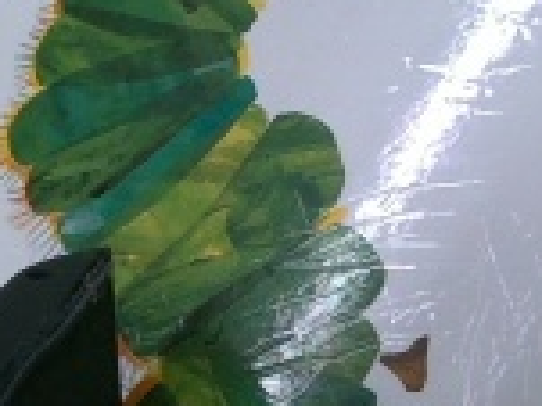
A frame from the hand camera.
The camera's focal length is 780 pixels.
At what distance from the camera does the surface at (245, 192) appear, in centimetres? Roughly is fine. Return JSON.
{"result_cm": 10}
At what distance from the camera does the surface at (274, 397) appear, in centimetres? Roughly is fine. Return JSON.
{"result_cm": 9}
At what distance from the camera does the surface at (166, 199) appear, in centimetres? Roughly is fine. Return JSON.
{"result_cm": 10}
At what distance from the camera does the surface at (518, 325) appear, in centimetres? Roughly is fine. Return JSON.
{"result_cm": 8}
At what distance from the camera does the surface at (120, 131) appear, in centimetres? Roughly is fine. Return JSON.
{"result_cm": 11}
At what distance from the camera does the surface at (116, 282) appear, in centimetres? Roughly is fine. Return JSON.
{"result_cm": 10}
